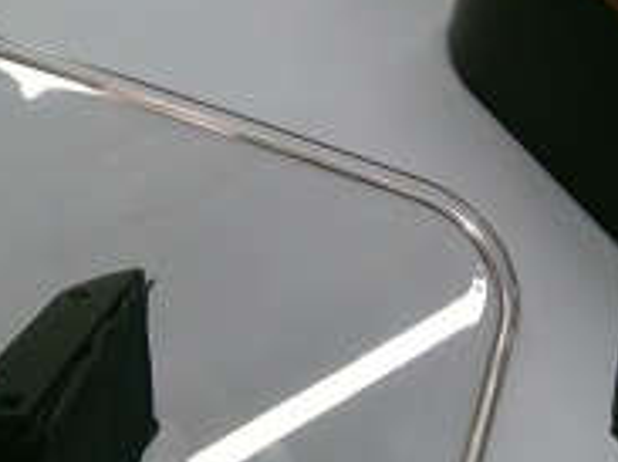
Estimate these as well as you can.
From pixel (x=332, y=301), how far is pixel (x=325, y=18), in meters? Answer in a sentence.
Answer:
The distance from pixel (x=332, y=301) to pixel (x=325, y=18) is 0.121 meters.
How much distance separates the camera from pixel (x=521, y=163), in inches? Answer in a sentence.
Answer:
The distance from the camera to pixel (x=521, y=163) is 9.6 inches.
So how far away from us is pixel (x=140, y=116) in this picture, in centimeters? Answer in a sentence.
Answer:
Pixel (x=140, y=116) appears at a camera distance of 24.4 centimeters.
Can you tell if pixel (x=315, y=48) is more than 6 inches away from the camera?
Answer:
Yes.
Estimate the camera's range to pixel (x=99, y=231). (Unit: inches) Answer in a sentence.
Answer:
The estimated depth of pixel (x=99, y=231) from the camera is 8.6 inches.
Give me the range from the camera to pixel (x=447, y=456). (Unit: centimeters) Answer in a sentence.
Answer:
The camera is separated from pixel (x=447, y=456) by 18.6 centimeters.
